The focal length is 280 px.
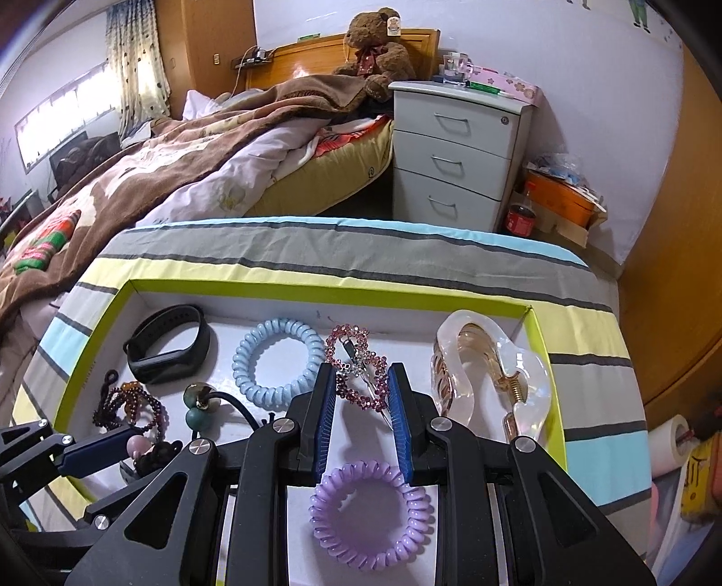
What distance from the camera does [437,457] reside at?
2.71 inches

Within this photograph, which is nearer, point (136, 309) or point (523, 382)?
point (523, 382)

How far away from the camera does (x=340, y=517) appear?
97 millimetres

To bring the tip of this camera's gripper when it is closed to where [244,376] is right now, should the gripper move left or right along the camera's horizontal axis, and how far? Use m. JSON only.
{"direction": "left", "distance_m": 0.064}

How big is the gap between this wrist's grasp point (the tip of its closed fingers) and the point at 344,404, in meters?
0.018

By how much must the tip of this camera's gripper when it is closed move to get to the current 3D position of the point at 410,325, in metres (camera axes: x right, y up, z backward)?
(0.027, 0.024, -0.023)

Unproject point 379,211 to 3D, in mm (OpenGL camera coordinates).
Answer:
(83, 366, -1070)

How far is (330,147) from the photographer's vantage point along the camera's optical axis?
0.711 m

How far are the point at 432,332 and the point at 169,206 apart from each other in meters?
0.520

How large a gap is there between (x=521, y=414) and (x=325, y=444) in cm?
7.6

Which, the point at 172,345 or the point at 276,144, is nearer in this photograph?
the point at 172,345

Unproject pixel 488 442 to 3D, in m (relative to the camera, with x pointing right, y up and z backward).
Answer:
(0.040, -0.043, -0.071)

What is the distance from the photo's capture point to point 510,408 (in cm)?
12.7

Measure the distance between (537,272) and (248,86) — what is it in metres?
2.217

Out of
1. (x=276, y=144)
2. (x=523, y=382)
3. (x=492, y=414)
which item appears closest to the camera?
(x=523, y=382)

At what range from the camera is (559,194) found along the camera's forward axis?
73.6 centimetres

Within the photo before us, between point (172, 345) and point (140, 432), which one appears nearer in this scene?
point (140, 432)

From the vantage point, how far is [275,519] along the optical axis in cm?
4.6

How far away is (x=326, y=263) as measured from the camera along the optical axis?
8.14 inches

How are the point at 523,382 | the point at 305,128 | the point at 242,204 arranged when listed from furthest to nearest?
1. the point at 305,128
2. the point at 242,204
3. the point at 523,382

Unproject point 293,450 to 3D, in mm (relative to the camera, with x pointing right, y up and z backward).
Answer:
(-19, -44, -72)

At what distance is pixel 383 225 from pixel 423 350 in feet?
0.412

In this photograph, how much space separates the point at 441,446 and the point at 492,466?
0.056ft

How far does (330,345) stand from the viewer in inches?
5.47

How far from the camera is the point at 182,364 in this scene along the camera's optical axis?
0.438ft

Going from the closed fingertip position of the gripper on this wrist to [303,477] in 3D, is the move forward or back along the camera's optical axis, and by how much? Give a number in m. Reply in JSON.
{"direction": "back", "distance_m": 0.065}

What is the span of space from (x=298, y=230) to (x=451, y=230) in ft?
0.445
